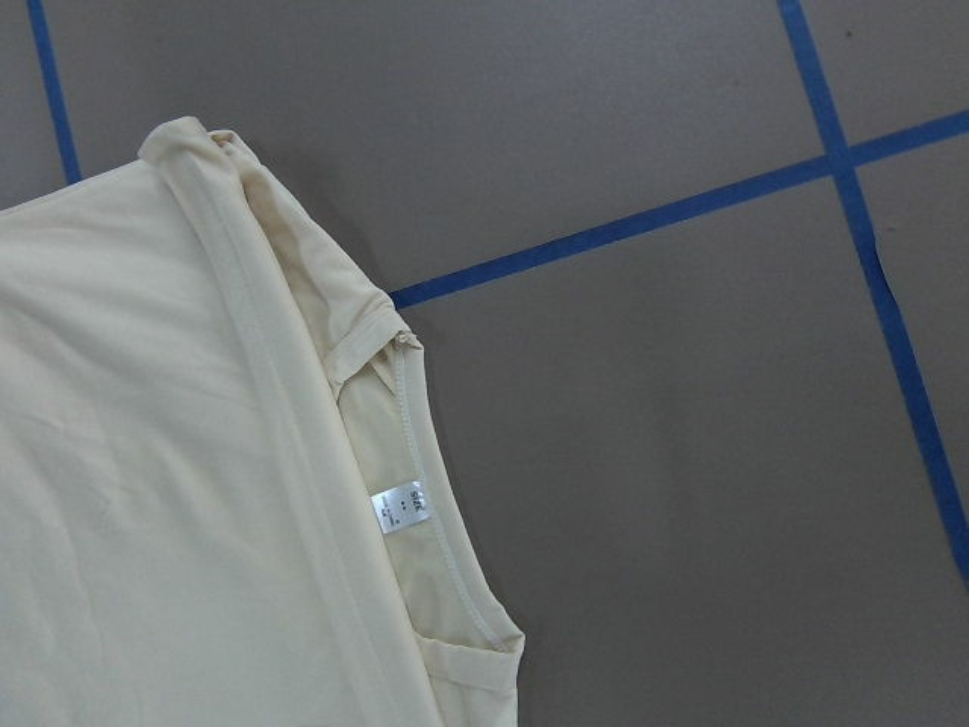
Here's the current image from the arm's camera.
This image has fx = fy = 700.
Operator: Set the gripper width for the small white neck label at (401, 506): how wide is it? Round it.
Robot: 3 cm
